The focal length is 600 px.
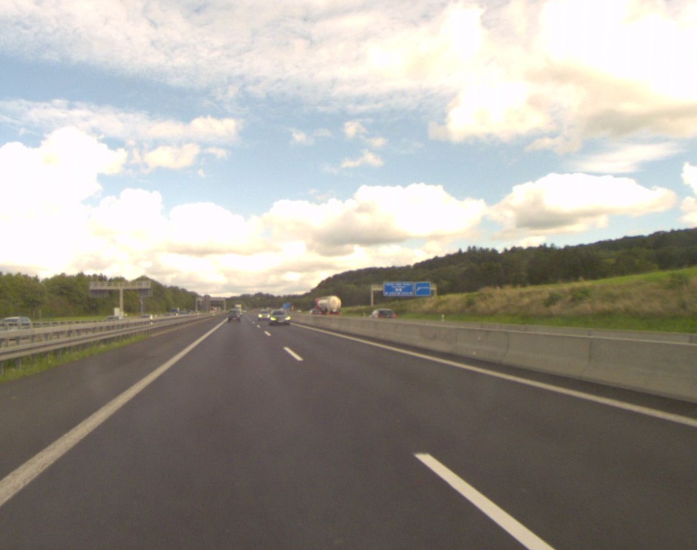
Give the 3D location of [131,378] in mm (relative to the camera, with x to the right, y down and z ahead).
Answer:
(-5522, 2578, 14226)

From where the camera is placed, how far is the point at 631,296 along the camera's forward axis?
46.6m

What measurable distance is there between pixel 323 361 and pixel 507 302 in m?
49.0

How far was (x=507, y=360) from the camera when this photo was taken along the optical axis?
50.8ft

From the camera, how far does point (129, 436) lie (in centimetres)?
760

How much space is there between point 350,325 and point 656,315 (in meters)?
19.4

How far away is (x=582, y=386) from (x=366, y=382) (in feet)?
13.3

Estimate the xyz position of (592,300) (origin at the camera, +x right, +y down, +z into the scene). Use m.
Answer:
(17.80, 2.10, 50.45)

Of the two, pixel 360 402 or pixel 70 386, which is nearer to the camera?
pixel 360 402

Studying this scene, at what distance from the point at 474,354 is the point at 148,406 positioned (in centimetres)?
1004

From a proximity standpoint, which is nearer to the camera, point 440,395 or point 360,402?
point 360,402

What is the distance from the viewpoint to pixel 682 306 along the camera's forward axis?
3998 cm

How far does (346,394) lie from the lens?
448 inches

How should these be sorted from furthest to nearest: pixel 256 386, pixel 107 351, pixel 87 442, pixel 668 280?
pixel 668 280 > pixel 107 351 > pixel 256 386 > pixel 87 442

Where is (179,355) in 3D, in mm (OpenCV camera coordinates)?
(-6394, 2956, 21372)

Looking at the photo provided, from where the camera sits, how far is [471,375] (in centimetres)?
1391

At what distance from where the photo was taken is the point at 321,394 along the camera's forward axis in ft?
37.1

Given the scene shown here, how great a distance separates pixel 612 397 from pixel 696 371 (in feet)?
4.75

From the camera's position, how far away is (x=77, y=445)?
7051 millimetres

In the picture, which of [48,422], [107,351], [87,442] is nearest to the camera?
[87,442]

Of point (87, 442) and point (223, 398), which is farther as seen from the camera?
point (223, 398)

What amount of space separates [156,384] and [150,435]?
19.1 feet

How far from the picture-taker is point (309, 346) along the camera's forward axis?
967 inches
